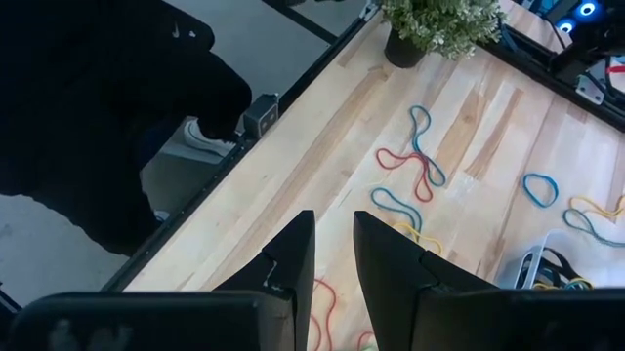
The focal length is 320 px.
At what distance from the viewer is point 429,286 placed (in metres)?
0.061

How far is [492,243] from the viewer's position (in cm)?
46.6

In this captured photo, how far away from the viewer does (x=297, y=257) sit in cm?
7.1

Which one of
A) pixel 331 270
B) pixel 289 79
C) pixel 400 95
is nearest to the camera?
pixel 331 270

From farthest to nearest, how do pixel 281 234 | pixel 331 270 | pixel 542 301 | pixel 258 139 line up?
pixel 258 139 → pixel 331 270 → pixel 281 234 → pixel 542 301

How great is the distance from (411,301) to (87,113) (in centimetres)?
65.5

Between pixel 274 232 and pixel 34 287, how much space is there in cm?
112.9

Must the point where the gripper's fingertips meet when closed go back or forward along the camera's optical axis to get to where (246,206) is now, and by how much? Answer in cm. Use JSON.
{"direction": "forward", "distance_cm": 32.1}

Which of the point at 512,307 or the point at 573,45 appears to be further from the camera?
the point at 573,45

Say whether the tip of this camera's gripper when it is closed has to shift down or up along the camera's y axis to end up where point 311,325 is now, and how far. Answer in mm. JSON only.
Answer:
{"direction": "down", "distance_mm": 165}

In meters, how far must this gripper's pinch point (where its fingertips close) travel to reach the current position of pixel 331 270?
0.325

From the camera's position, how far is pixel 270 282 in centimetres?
6.1

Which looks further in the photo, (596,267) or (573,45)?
(573,45)

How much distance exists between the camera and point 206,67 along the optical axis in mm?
709

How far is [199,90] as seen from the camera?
708 mm

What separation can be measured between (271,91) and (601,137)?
1187 mm

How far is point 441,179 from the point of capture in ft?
1.621

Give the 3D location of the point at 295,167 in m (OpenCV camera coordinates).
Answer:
(-0.020, -0.012, 0.464)

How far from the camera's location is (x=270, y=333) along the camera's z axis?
3.4cm

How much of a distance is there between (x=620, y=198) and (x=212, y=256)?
66.8 centimetres

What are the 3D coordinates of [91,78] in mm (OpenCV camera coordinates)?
(-381, -169, 550)

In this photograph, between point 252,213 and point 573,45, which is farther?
point 573,45

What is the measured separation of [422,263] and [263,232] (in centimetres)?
36.6

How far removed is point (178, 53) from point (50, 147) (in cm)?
29.9

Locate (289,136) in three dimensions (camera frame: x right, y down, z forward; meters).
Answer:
(-0.030, -0.058, 0.481)

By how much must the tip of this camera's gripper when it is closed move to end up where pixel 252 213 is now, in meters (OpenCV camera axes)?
(-0.087, 0.032, 0.319)

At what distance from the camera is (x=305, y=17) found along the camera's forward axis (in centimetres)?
170.1
